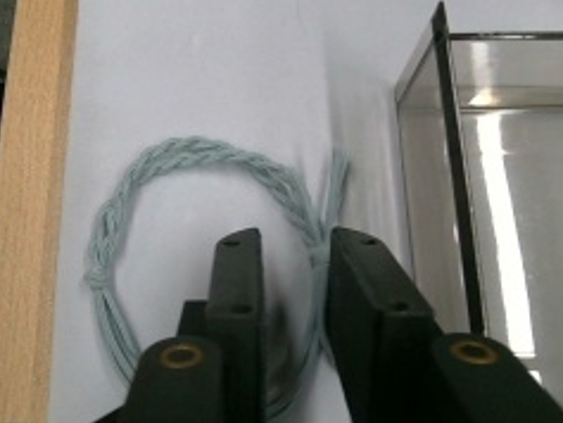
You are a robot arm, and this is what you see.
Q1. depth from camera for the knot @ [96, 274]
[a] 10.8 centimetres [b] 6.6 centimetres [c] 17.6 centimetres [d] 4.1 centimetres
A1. a

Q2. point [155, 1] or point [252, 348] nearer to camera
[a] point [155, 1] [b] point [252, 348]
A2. b

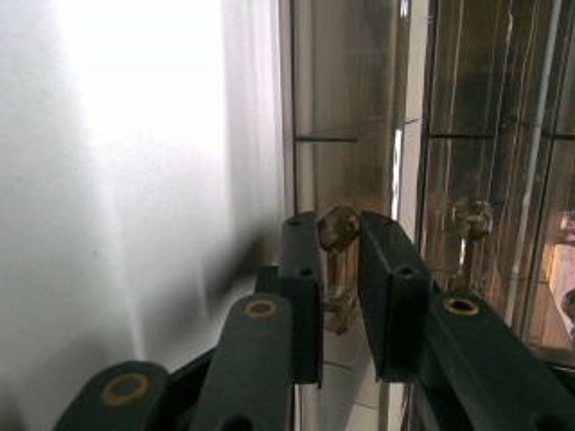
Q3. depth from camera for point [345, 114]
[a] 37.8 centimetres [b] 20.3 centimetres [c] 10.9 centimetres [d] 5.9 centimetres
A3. c

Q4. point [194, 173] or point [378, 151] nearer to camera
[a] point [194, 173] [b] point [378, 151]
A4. a

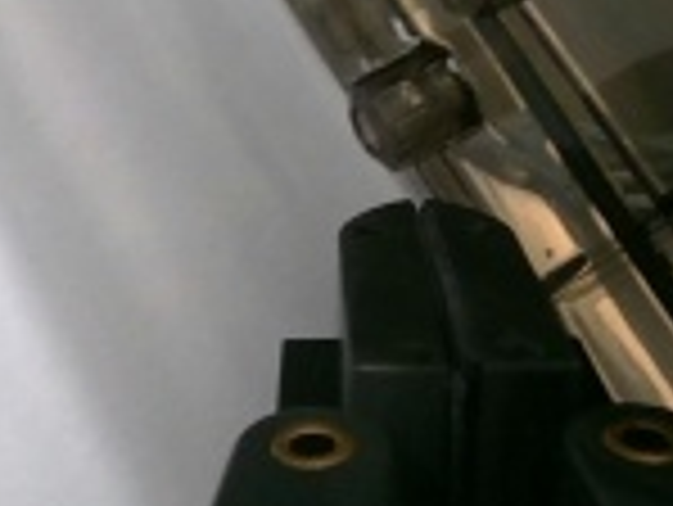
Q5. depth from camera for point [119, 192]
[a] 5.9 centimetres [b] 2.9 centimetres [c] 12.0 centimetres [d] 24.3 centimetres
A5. c

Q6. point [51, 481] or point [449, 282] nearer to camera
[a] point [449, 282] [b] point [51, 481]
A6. a

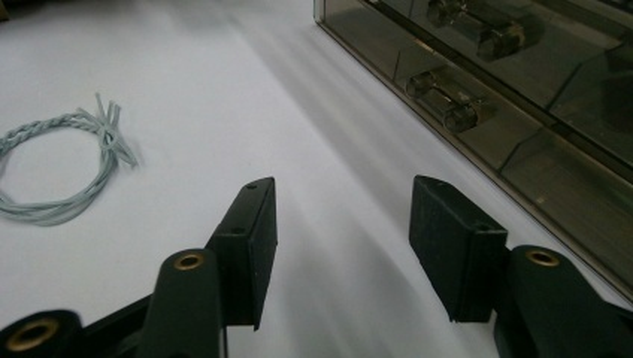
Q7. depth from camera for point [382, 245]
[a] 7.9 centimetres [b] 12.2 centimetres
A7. b

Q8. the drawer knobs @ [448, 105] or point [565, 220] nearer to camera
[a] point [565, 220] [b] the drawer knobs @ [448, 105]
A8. a

